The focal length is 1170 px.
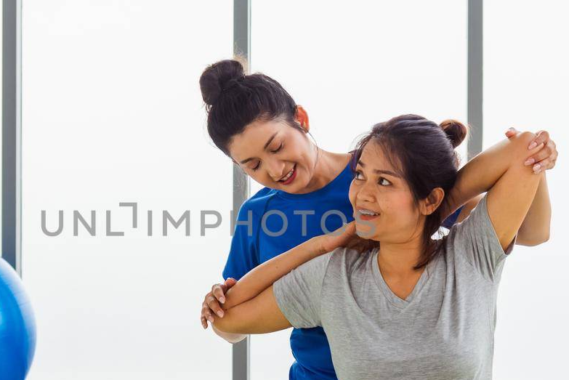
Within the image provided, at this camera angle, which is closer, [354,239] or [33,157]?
[354,239]

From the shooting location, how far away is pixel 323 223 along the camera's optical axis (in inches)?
93.1

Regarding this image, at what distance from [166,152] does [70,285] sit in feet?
2.07

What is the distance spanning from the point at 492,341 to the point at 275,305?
393 millimetres

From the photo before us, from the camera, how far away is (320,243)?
2184mm

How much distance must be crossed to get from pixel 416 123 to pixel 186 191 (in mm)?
2457

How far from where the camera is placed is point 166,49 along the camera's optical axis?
4.48 m

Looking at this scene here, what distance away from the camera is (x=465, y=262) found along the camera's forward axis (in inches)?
82.6

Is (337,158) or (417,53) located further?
(417,53)

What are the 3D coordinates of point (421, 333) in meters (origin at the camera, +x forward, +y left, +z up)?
(2.03, -0.24, -0.25)

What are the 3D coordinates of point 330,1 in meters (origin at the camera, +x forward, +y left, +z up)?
(4.47, -0.17, 0.71)

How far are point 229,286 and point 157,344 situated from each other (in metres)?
2.30

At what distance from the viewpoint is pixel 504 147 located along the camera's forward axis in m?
2.05

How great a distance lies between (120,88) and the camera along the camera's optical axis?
4.47 meters

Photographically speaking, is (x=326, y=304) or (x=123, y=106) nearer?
(x=326, y=304)

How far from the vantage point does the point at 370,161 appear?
206 centimetres

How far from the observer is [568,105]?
448cm

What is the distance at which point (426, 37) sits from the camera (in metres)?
4.48

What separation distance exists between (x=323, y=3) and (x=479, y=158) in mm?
2478

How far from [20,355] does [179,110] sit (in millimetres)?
1136

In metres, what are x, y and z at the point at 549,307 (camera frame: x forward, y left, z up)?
(4.46, -0.99, -0.44)
